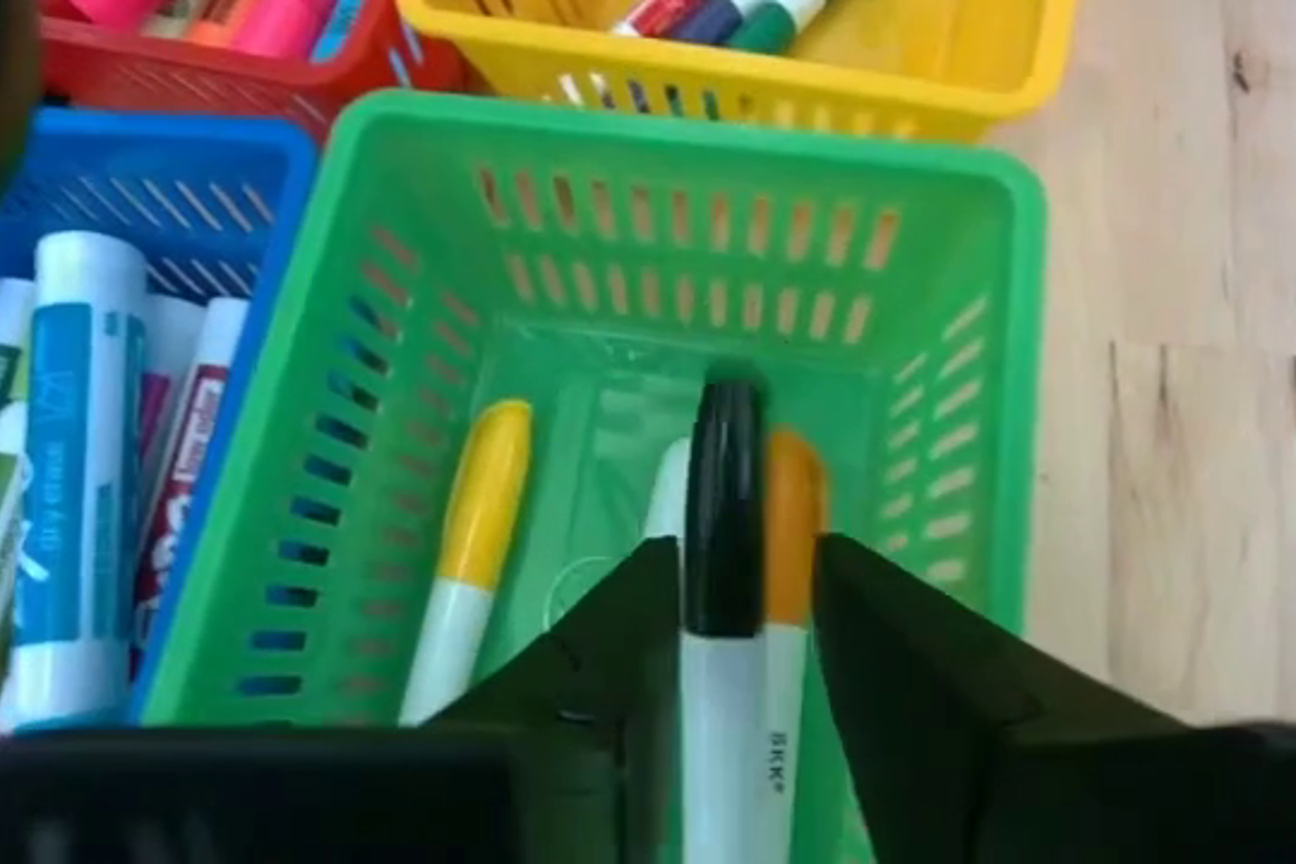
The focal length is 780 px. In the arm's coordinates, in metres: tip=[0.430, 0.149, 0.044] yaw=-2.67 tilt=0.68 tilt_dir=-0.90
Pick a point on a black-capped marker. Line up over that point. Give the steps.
Black-capped marker: pixel (726, 603)
Spot straight below the gripper: (762, 591)
Error right in the picture ≈ -0.006 m
Error up in the picture ≈ -0.001 m
Picture right, in the arm's axes = (cos(yaw), sin(yaw)) = (cos(-2.67), sin(-2.67)) = (-0.891, -0.454)
Picture up, in the arm's axes = (-sin(yaw), cos(yaw)) = (0.454, -0.891)
Move = error right × picture right + error up × picture up = -0.006 × (-0.891, -0.454) + (-0.001) × (0.454, -0.891) = (0.005, 0.004) m
New position = tip + move = (0.430, 0.149) + (0.005, 0.004) = (0.435, 0.153) m
Distance to move = √(0.005² + 0.004²) = 0.006 m
Already lined up (within 0.02 m)? 0.006 < 0.02, so yes
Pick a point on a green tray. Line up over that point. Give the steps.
Green tray: pixel (966, 315)
Spot straight below the gripper: (762, 591)
Error right in the picture ≈ 0.035 m
Error up in the picture ≈ 0.043 m
Picture right, in the arm's axes = (cos(yaw), sin(yaw)) = (cos(-2.67), sin(-2.67)) = (-0.891, -0.454)
Picture up, in the arm's axes = (-sin(yaw), cos(yaw)) = (0.454, -0.891)
Move = error right × picture right + error up × picture up = 0.035 × (-0.891, -0.454) + 0.043 × (0.454, -0.891) = (-0.012, -0.054) m
New position = tip + move = (0.430, 0.149) + (-0.012, -0.054) = (0.418, 0.095) m
Distance to move = √((-0.012)² + (-0.054)²) = 0.055 m
Already lined up (within 0.02 m)? 0.055 ≥ 0.02, so no
